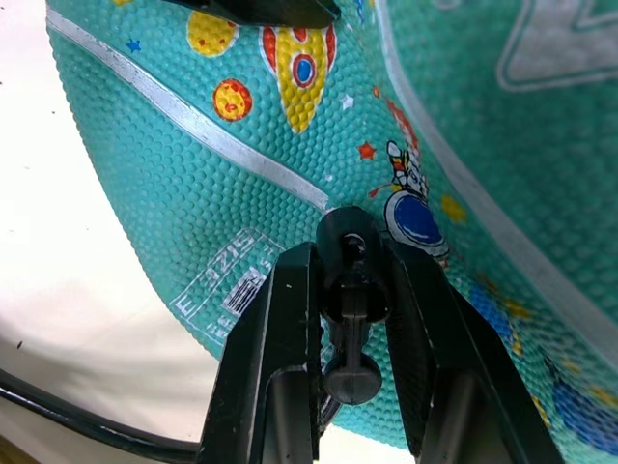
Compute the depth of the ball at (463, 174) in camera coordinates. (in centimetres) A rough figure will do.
6

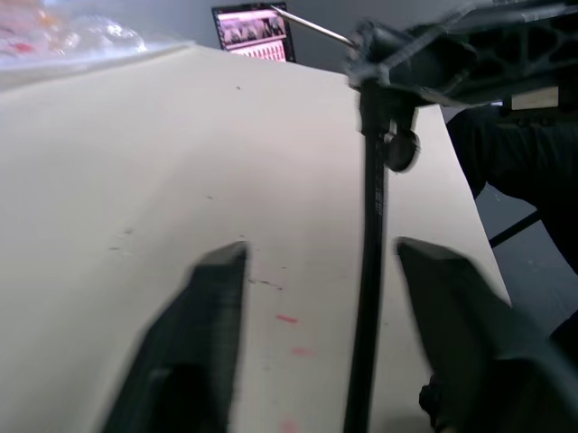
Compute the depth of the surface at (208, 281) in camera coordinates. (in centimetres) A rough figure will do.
7

